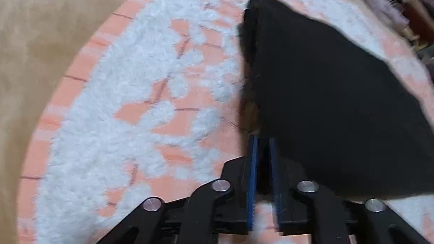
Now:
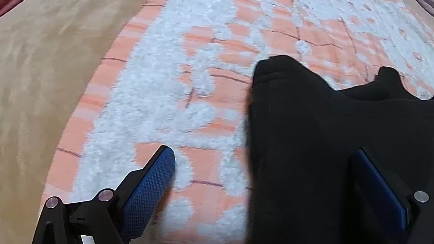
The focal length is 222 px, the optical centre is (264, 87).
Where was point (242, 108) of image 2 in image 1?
[235, 19]
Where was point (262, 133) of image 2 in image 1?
[250, 20]
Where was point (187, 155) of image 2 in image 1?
[202, 30]
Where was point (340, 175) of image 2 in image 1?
[293, 46]
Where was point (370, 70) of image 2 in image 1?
hidden
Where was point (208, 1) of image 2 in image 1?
out of view
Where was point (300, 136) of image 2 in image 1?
[271, 23]
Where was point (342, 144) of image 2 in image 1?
[294, 35]
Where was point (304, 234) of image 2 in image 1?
[274, 65]
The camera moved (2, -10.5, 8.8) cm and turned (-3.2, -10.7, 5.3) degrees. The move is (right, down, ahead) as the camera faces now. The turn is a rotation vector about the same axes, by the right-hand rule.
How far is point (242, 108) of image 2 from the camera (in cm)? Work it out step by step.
In image 1: (235, 19)
Lens distortion: small
With the camera's turn undone = (235, 19) rotated by (3.2, 10.7, -5.3) degrees = (270, 7)
Disparity in y = 7 − 108 = -101 px
Pixels from centre = 7 − 87 = -80 px
Depth = (focal length × move down − pixels from centre × move ahead) / disparity = (222 × (-10.5) − (-80) × 8.8) / (-101) = (-2331 − (-704)) / (-101) = -1627 / (-101) = 16.1 cm
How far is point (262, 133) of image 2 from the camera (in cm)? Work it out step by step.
In image 1: (250, 20)
Lens distortion: small
With the camera's turn undone = (250, 20) rotated by (3.2, 10.7, -5.3) degrees = (285, 6)
Disparity in y = 6 − 133 = -127 px
Pixels from centre = 6 − 87 = -81 px
Depth = (focal length × move down − pixels from centre × move ahead) / disparity = (222 × (-10.5) − (-81) × 8.8) / (-127) = (-2331 − (-712.8)) / (-127) = -1618.2 / (-127) = 12.7 cm
